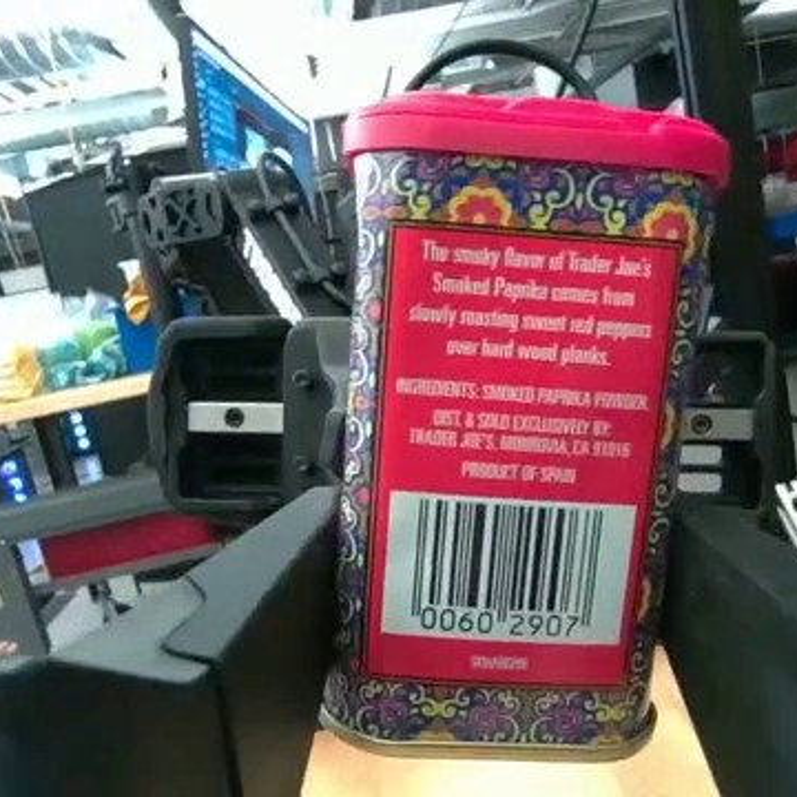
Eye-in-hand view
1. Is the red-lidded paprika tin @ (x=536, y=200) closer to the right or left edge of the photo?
Right
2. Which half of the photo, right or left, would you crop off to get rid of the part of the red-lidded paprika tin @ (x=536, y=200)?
Right
